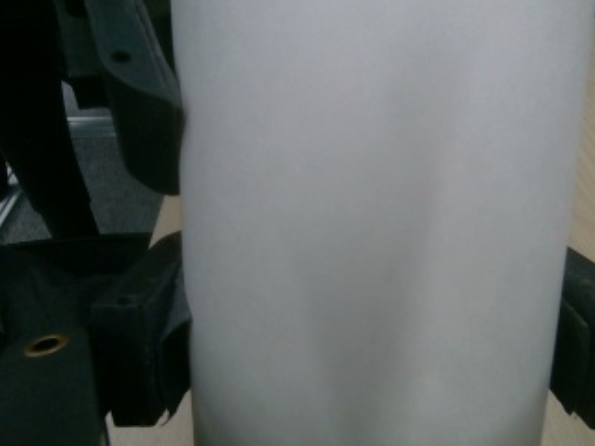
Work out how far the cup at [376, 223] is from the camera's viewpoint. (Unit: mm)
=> 53 millimeters
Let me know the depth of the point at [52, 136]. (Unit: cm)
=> 41.6 centimeters
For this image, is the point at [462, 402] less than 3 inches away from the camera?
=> yep
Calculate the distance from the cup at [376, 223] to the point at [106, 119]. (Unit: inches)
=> 58.4 inches
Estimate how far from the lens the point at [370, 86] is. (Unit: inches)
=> 2.0 inches
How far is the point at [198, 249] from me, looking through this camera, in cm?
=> 6.6 centimeters
